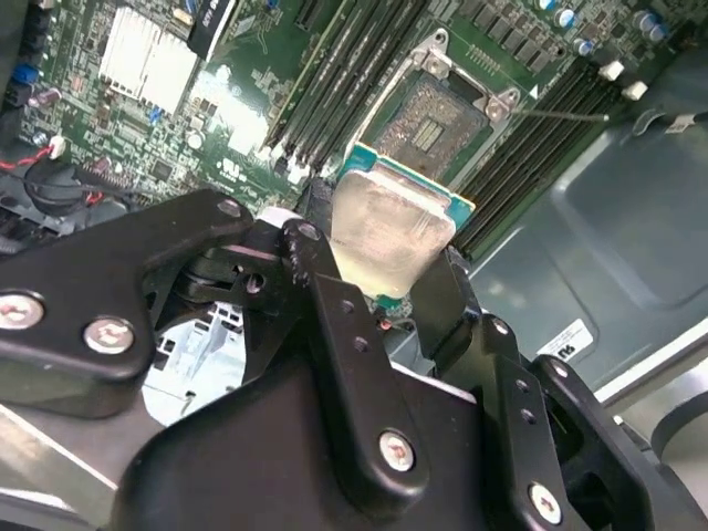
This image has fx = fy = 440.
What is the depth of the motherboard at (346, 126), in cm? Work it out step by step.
True size ≈ 36.0 cm
Endpoints: (22, 126), (603, 126)
Size in the image = 603 − 22 = 581 px
Depth = focal length × true size ÷ size in the image = 440 × 36.0 ÷ 581 = 27.3 cm
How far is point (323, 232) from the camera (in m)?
0.117
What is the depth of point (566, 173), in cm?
28.6
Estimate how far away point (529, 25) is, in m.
0.237
